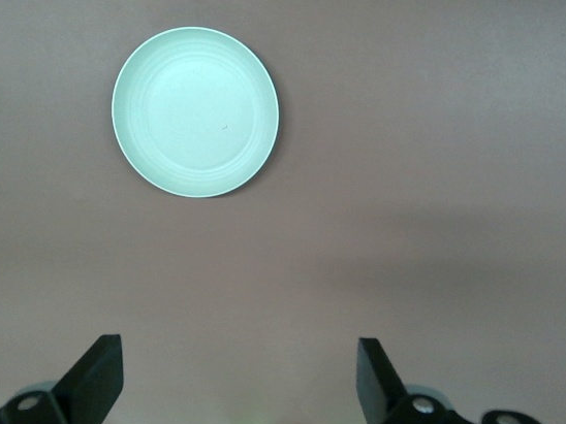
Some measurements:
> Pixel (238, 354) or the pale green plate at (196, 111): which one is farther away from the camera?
pixel (238, 354)
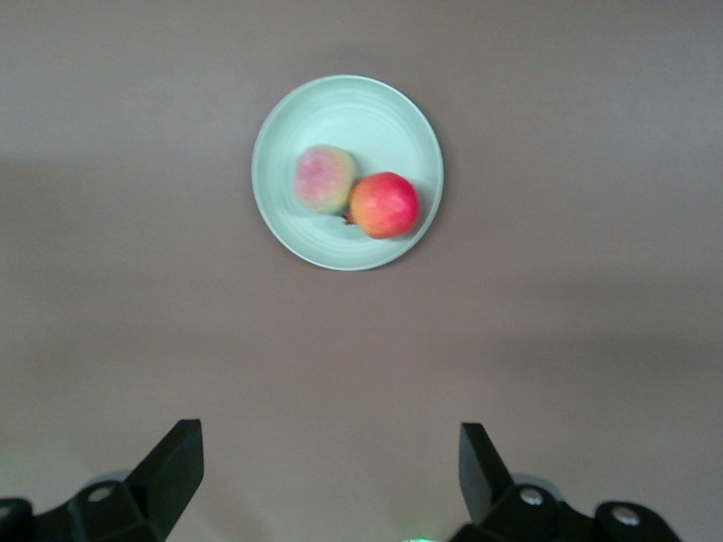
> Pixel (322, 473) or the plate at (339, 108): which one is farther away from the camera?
pixel (322, 473)
